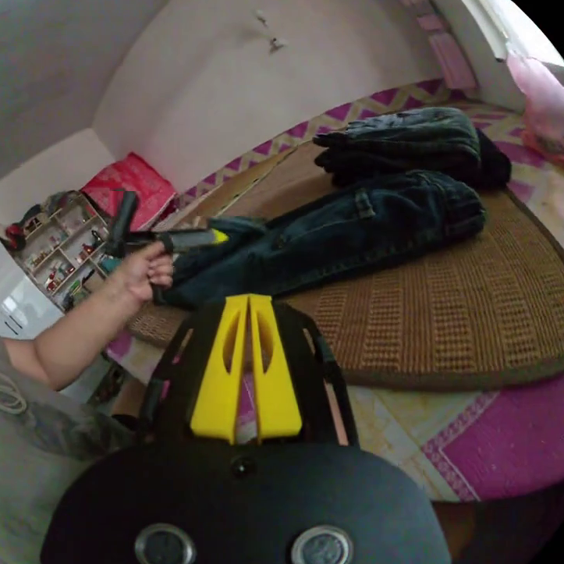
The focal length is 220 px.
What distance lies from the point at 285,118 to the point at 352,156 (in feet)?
7.12

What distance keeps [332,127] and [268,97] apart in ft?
2.53

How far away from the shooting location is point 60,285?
7.340 feet

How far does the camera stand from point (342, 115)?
1898 mm

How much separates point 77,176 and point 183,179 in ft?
6.51

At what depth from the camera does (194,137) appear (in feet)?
8.34

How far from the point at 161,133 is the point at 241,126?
133.7cm

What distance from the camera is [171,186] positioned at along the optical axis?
129.12 inches

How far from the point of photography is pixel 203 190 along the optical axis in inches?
124.52

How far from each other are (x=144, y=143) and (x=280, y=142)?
2.29 m

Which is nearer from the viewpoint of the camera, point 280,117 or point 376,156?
point 376,156

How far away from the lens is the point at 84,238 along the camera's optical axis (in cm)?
259.5

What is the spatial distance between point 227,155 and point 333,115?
1.46 m

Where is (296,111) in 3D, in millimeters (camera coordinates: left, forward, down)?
(-212, 2018, -1839)

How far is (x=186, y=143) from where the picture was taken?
2.64 metres

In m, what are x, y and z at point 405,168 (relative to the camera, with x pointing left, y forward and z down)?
(-0.297, 0.448, -0.267)

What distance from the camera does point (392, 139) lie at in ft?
1.44

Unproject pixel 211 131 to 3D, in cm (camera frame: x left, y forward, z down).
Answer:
(84.6, 242.4, -198.6)

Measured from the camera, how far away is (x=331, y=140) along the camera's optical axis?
1.843 feet
